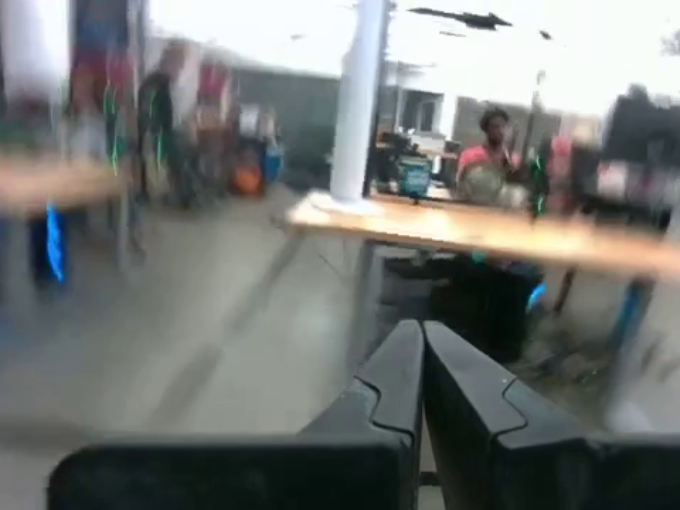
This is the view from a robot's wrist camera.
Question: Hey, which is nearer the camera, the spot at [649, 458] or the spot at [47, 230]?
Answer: The spot at [649, 458] is closer to the camera.

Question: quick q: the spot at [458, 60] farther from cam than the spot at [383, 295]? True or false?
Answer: true

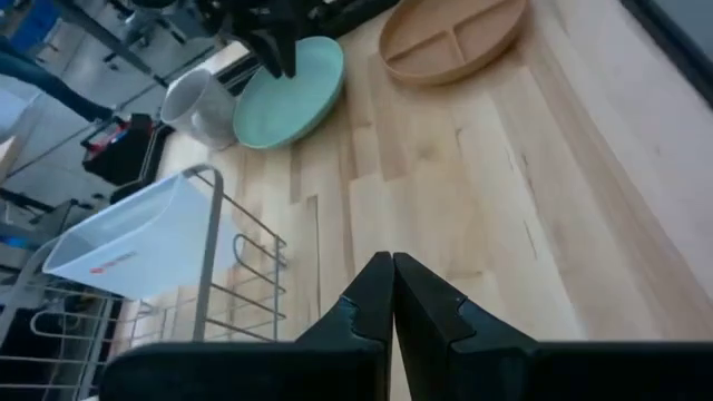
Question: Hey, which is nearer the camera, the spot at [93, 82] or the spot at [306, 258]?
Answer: The spot at [306, 258] is closer to the camera.

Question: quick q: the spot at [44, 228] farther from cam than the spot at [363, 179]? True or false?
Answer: true

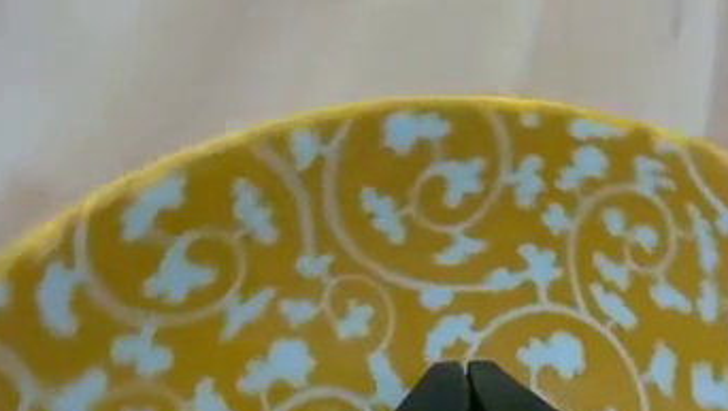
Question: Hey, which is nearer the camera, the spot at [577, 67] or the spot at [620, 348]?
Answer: The spot at [620, 348] is closer to the camera.

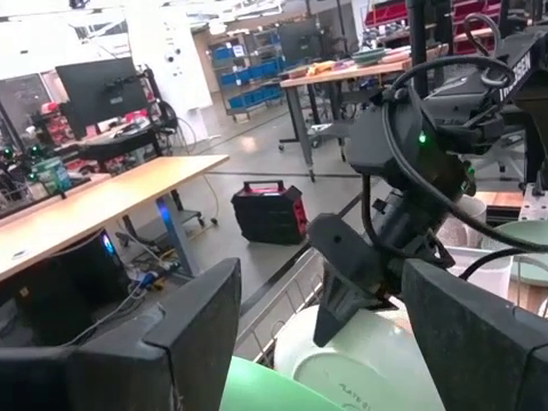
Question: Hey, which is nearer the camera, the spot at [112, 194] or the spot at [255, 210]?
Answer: The spot at [112, 194] is closer to the camera.

